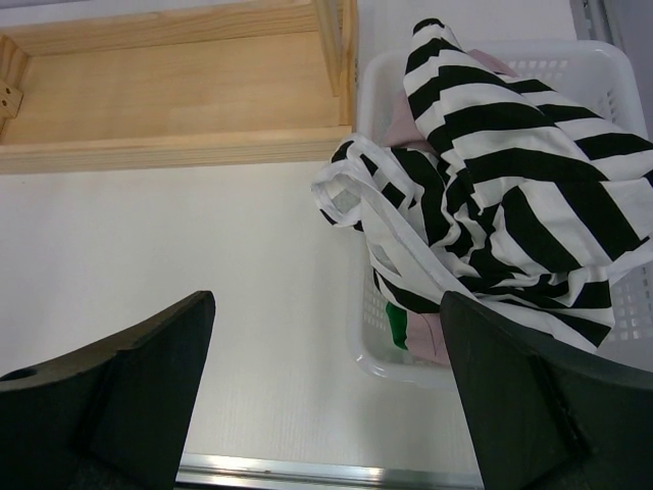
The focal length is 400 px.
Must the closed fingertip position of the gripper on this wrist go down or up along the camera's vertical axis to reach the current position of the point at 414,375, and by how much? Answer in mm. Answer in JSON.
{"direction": "down", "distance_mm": 84}

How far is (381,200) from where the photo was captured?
303 mm

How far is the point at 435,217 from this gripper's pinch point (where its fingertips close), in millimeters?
189

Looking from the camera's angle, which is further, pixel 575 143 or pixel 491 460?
pixel 575 143

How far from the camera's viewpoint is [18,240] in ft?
1.805

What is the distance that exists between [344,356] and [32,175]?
0.532 m

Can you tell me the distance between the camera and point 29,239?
548 millimetres

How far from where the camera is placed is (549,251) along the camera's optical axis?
26.7 cm

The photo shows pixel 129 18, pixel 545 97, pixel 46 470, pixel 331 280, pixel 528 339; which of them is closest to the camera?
pixel 46 470

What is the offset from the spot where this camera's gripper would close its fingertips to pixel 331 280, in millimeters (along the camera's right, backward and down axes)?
(2, -321, 17)

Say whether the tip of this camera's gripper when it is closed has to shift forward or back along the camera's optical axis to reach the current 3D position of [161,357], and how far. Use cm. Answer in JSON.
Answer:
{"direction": "back", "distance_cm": 4.5}

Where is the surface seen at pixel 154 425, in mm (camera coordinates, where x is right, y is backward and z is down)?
(-45, -101, 45)

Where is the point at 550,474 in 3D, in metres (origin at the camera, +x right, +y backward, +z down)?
(0.043, -0.078, 0.044)

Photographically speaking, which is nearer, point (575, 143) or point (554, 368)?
point (554, 368)

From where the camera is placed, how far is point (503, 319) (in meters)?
0.113

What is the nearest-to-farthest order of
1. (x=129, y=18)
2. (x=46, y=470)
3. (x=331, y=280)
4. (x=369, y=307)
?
(x=46, y=470) < (x=369, y=307) < (x=331, y=280) < (x=129, y=18)

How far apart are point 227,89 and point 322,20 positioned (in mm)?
209

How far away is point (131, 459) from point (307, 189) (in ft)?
1.456

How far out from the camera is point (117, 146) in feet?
1.686

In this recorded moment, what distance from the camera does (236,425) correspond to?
0.432 metres

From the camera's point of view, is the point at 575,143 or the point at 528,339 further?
the point at 575,143

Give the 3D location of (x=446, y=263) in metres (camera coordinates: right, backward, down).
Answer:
(0.084, -0.292, 0.011)

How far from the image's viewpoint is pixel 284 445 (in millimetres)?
419

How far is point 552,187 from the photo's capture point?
0.809 ft

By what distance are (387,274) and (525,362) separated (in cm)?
23.9

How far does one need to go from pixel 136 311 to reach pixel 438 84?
0.426 metres

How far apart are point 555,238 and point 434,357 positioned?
0.445 feet
